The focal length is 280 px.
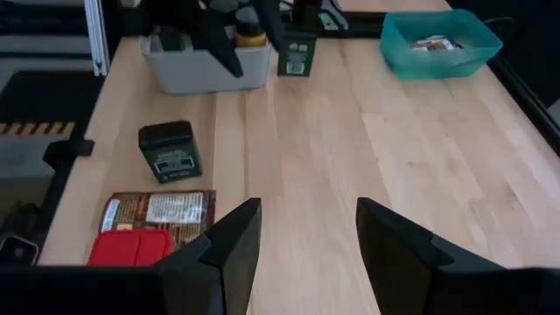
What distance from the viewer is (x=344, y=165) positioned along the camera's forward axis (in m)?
0.41

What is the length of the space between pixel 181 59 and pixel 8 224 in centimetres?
27.4

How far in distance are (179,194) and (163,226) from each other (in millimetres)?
45

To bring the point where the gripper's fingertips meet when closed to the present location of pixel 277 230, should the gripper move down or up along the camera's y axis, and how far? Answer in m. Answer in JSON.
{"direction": "down", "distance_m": 0.069}

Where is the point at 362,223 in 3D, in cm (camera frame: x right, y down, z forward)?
(2.7, 2.2, 9.6)

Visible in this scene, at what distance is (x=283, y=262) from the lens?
1.059ft

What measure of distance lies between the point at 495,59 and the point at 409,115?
0.26 metres

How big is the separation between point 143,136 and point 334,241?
0.25 meters

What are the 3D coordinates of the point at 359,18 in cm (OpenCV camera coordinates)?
(16.5, -30.0, 60.1)

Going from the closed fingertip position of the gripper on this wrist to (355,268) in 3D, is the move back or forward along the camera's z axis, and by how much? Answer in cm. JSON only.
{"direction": "forward", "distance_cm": 21.6}

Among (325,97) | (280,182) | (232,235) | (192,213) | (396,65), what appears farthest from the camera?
(396,65)

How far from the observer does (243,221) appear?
0.08 metres

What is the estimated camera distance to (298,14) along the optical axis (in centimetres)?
54.8

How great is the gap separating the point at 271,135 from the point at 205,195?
0.439 feet

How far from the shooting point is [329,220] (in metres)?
0.36

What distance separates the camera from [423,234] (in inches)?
2.87

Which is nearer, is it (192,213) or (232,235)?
(232,235)

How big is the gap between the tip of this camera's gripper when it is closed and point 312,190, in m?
0.27

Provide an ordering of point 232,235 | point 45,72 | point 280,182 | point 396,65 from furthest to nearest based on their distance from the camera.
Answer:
point 45,72
point 396,65
point 280,182
point 232,235

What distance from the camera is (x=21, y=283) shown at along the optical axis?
0.116 ft

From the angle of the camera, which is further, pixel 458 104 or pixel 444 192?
pixel 458 104

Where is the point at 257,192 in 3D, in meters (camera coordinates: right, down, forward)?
(-0.032, 0.044, 0.371)

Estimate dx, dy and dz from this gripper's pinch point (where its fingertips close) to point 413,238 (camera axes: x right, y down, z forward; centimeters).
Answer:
(2.3, 0.2, -3.8)

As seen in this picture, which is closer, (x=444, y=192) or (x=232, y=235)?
(x=232, y=235)

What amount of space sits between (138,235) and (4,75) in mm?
1984

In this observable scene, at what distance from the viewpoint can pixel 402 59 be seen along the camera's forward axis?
0.50m

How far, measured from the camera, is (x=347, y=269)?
324mm
